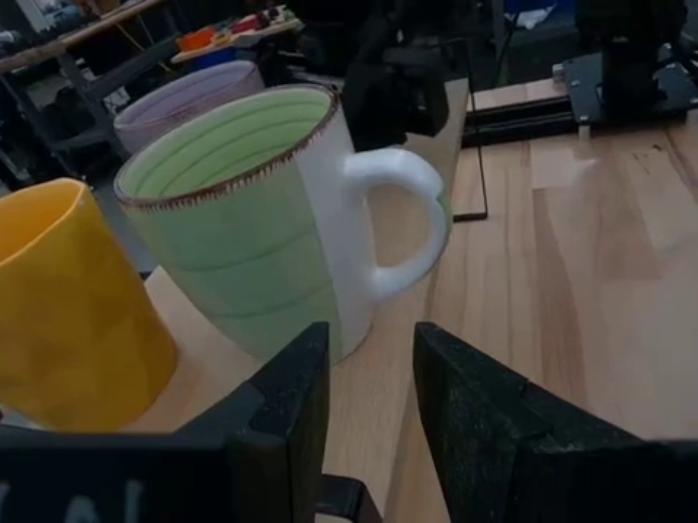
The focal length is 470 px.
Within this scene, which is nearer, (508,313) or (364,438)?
(364,438)

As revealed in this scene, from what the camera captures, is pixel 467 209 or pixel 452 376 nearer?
pixel 452 376

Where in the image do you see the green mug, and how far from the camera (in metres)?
[253, 218], 0.145 metres

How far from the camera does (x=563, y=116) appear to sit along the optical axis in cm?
58.3

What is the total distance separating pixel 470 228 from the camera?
493 mm

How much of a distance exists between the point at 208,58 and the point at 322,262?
10.910 ft

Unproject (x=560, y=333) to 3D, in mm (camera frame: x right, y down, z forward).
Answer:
(161, 55, 361)

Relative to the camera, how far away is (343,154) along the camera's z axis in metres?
0.161

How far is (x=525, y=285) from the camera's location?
0.410m

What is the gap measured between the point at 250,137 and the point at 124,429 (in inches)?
5.69

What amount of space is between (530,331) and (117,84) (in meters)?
3.803

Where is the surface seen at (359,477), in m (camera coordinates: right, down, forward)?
(0.004, 0.075, 0.163)

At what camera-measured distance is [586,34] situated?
1.733ft

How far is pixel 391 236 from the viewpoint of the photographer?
0.269m

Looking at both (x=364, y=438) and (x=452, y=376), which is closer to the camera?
(x=452, y=376)

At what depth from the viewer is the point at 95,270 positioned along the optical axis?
7.22 inches

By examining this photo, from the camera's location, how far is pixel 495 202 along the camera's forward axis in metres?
0.517

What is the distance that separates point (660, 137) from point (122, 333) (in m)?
0.569
